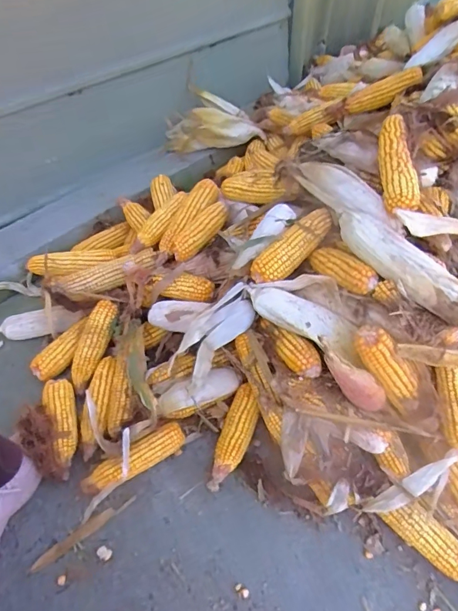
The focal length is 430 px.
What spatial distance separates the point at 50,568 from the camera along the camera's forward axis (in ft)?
2.002

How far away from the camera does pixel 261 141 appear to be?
1.083 meters

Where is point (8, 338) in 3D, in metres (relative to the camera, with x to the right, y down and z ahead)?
(-0.425, 0.063, 0.829)

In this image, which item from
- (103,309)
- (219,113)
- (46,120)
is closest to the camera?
(103,309)

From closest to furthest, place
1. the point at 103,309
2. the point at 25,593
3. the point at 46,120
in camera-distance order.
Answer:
1. the point at 25,593
2. the point at 103,309
3. the point at 46,120

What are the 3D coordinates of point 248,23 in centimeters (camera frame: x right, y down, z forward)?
(4.8, -71.7, 109.4)

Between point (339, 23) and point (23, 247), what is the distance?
3.786 ft

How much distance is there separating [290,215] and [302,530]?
0.484 m

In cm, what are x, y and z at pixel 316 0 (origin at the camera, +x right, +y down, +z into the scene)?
(24.7, -85.5, 120.9)

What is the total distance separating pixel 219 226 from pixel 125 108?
435mm

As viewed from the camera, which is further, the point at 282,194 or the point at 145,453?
the point at 282,194

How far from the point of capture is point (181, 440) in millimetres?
687

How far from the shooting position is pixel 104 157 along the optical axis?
40.61 inches

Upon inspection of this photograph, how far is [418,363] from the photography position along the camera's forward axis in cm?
59.5

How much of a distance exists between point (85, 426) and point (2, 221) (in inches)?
21.92

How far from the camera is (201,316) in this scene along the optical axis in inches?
27.40

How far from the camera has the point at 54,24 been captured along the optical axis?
2.750 feet

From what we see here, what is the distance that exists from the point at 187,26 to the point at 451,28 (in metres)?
0.591

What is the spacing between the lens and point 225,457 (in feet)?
2.179

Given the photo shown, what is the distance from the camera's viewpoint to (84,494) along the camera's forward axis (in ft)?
2.120

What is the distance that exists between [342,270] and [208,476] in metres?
0.378

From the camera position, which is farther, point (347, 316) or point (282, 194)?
point (282, 194)
